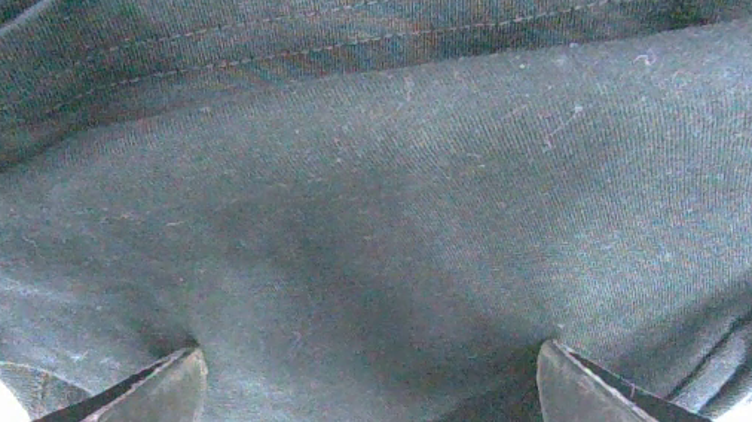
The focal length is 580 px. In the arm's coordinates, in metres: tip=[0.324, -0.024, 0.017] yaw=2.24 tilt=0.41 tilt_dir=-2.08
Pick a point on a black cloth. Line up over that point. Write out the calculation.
Black cloth: pixel (361, 165)
Going straight down, the gripper lands at: (368, 360)
Error right in the picture ≈ 0.000 m
Error up in the picture ≈ 0.053 m
Picture right, in the arm's axes = (cos(yaw), sin(yaw)) = (cos(2.24), sin(2.24)) = (-0.620, 0.784)
Picture up, in the arm's axes = (-sin(yaw), cos(yaw)) = (-0.784, -0.620)
Move = error right · picture right + error up · picture up = 0.000 · (-0.620, 0.784) + 0.053 · (-0.784, -0.620) = (-0.042, -0.033) m
Target = tip + move = (0.324, -0.024) + (-0.042, -0.033) = (0.282, -0.057) m
Length of the move = √((-0.042)² + (-0.033)²) = 0.053 m
Lined up before moving (within 0.02 m)? 0.053 ≥ 0.02, so no
